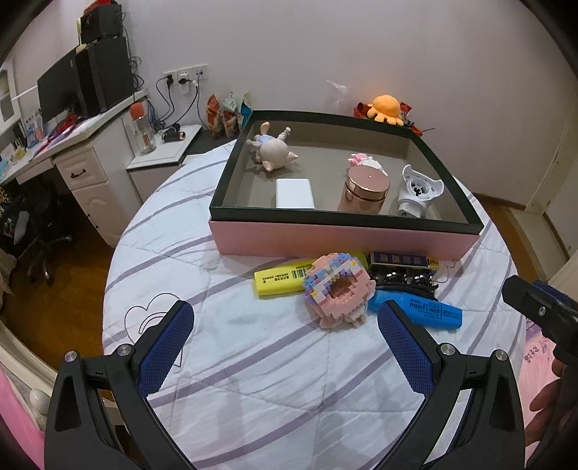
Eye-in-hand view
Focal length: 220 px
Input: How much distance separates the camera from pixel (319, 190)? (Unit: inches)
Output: 10.8
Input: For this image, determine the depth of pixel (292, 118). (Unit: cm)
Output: 32.6
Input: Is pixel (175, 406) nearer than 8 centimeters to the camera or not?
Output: No.
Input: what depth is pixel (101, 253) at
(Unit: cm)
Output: 104.9
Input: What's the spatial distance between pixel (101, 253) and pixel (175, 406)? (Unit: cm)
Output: 141.3
